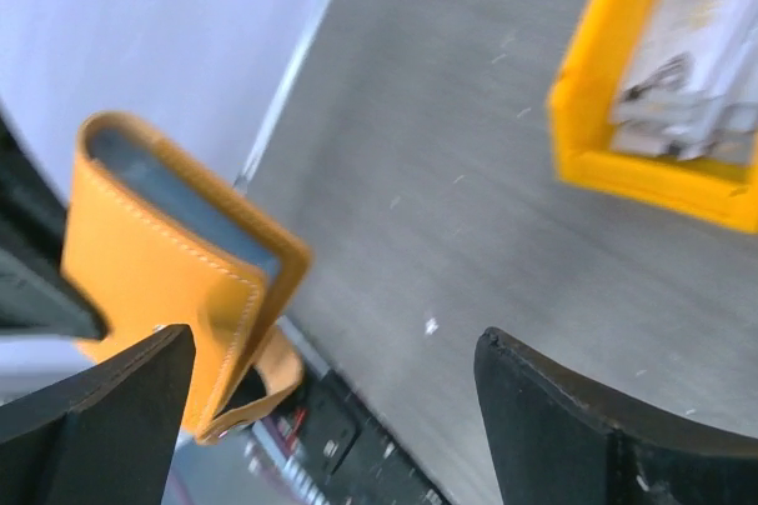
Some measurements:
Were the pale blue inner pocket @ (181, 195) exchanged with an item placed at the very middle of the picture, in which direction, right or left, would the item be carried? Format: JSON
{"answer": "left"}
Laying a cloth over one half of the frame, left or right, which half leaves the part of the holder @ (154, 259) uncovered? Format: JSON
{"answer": "right"}
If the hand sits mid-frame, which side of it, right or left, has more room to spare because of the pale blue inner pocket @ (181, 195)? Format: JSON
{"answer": "right"}
